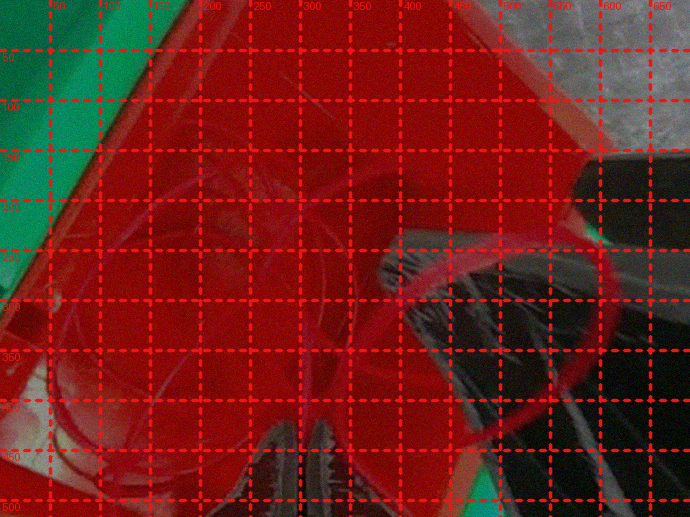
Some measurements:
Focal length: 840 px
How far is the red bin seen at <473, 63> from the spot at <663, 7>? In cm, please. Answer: approx. 20.1 cm
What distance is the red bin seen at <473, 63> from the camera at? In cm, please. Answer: approx. 22.0 cm
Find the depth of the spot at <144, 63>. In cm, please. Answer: approx. 16.7 cm
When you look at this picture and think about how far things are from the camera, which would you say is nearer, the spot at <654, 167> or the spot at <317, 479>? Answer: the spot at <317, 479>
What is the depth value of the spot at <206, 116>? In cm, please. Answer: approx. 25.5 cm
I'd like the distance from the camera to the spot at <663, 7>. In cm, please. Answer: approx. 38.1 cm
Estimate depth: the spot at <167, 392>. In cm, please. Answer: approx. 24.5 cm
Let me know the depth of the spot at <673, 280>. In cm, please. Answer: approx. 11.1 cm
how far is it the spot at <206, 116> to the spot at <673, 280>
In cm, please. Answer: approx. 17.4 cm
